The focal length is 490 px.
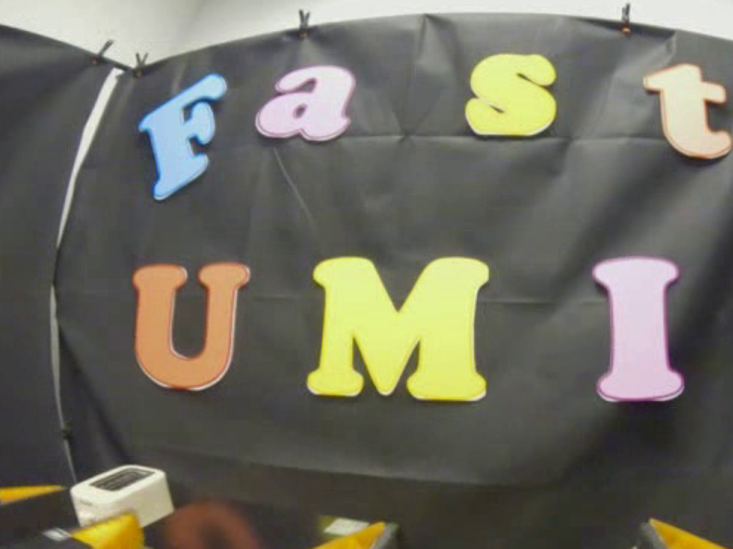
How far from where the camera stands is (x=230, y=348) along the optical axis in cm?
92.6

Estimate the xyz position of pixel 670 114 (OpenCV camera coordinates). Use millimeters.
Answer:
(608, -429, 813)

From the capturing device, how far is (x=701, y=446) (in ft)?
2.047

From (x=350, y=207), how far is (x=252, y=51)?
0.658m

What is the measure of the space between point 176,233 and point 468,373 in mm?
752

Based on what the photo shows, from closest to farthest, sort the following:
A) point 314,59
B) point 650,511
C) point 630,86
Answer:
1. point 650,511
2. point 630,86
3. point 314,59

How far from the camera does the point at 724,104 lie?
781 millimetres

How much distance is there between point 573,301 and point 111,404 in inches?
42.54

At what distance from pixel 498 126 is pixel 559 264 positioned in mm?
373

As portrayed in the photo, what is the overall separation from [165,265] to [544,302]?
83.0 centimetres

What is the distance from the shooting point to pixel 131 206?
3.689ft

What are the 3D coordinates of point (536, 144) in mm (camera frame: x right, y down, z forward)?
(326, -313, 891)

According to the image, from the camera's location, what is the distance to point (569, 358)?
2.464ft

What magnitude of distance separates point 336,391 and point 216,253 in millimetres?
424

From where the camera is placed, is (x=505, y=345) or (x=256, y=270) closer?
(x=505, y=345)

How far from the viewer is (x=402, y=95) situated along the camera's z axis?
101.1 centimetres

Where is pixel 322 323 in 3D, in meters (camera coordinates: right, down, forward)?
(-0.088, 0.104, 0.918)

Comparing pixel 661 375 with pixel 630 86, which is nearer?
pixel 661 375

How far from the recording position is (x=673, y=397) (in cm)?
66.7

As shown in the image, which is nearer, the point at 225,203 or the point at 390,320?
the point at 390,320

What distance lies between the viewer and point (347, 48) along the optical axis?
1.085 metres

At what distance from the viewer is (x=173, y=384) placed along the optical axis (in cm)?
95.1

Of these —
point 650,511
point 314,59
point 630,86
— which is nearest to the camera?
point 650,511
